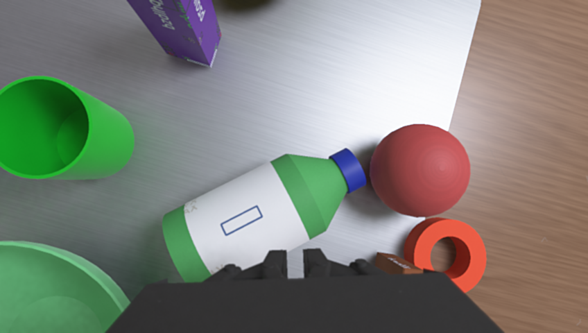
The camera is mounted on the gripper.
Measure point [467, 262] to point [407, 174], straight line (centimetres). 10.3 centimeters
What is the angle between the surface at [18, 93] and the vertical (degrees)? 0°
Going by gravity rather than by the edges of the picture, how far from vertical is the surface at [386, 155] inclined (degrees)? 26°
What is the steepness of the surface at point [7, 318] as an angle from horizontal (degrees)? 32°
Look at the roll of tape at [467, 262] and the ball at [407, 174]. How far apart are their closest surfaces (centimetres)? 1.3 centimeters
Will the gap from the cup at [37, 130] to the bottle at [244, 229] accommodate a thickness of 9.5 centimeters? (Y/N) N
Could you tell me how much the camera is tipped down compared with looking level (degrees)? 84°
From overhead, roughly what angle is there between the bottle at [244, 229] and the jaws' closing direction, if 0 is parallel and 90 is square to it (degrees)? 25°
